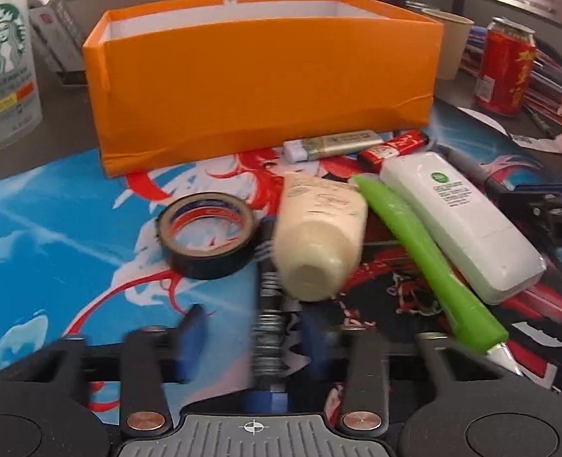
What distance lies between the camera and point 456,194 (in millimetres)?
220

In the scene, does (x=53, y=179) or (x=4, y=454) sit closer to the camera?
(x=4, y=454)

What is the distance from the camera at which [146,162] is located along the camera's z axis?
0.26 metres

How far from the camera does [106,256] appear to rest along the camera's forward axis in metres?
0.20

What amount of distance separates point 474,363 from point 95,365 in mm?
96

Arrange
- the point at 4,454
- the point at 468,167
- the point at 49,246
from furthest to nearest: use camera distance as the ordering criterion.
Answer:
the point at 468,167
the point at 49,246
the point at 4,454

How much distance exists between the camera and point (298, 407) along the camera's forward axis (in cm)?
13.8

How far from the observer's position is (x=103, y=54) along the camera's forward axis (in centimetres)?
19.6

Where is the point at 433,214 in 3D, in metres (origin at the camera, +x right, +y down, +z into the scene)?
(0.093, -0.008, 0.210)

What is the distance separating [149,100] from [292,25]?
0.11 m

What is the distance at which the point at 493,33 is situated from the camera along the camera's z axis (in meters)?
0.33

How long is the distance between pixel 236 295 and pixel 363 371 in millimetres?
112

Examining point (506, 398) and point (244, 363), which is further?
point (244, 363)

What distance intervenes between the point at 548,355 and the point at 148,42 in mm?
297

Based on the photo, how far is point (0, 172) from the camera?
0.27 meters

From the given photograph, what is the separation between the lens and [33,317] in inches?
6.36

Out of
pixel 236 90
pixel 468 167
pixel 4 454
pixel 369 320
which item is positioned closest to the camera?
pixel 4 454

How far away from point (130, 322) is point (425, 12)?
1.687ft

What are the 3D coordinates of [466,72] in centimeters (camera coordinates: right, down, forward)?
(30.3, -24.7, 50.3)

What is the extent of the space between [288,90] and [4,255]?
23.0 centimetres

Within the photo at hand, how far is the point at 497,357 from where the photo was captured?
0.13 meters

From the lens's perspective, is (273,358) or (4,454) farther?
(273,358)

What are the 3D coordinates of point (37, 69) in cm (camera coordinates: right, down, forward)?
(-34.3, -22.7, 40.6)
